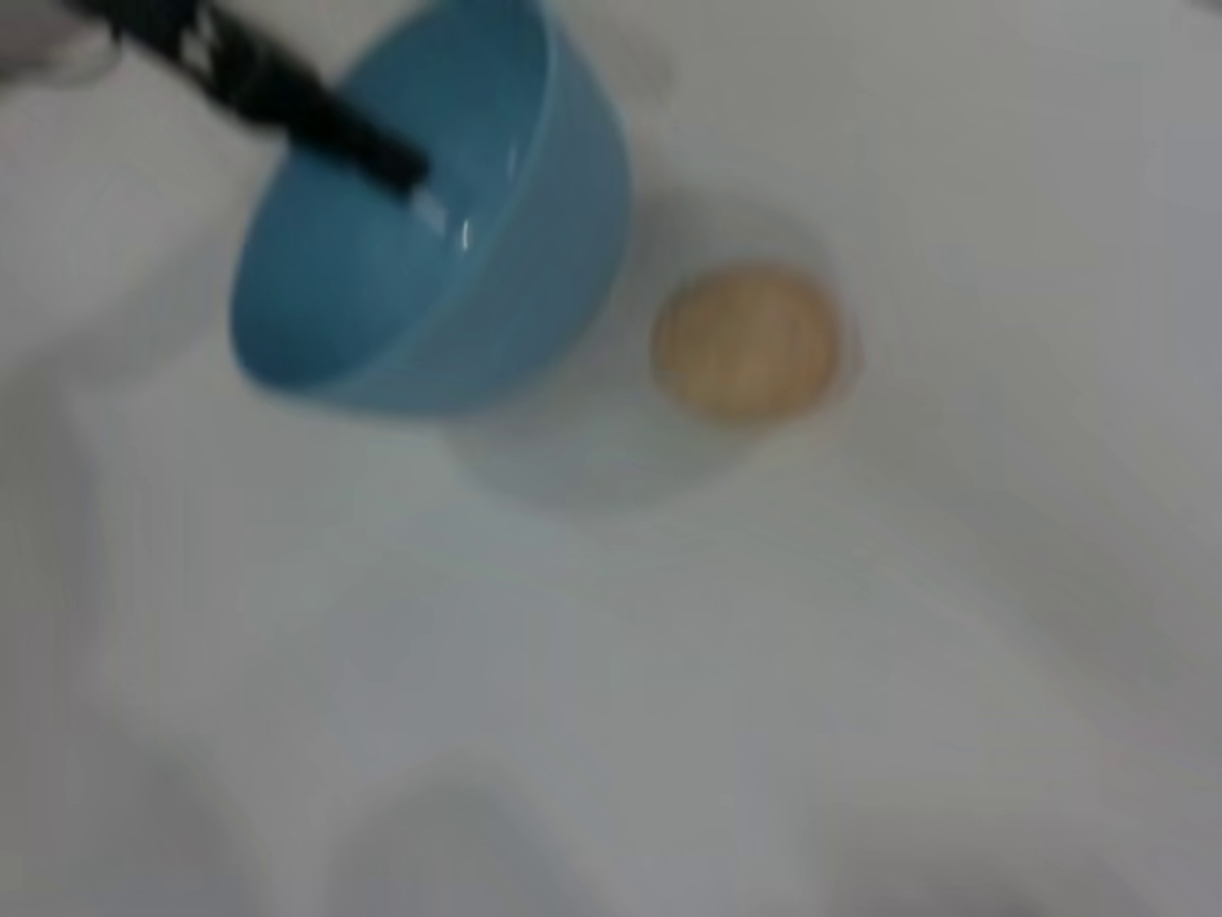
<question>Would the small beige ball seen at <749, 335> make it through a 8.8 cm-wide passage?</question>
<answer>Yes.</answer>
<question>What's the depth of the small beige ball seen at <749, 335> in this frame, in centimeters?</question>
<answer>38 cm.</answer>
